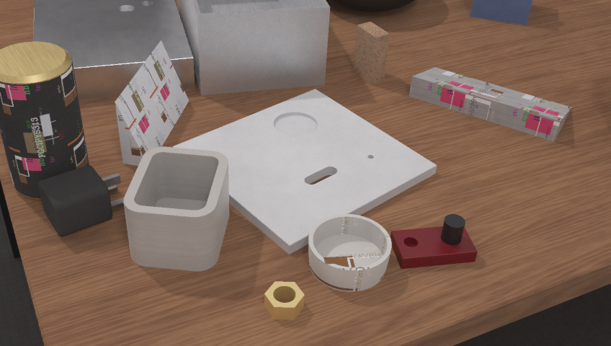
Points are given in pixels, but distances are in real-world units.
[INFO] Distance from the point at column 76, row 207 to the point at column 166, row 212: 9.0 centimeters
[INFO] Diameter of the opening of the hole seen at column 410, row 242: 1.2 centimeters
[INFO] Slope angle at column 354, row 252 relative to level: 0 deg
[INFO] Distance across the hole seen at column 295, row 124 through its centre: 4.4 centimeters
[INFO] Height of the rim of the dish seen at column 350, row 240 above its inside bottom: 1.8 centimeters
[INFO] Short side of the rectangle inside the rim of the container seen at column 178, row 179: 5.5 centimeters
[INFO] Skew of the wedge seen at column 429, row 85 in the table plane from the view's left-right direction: 29 deg
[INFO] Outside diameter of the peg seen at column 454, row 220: 1.7 centimeters
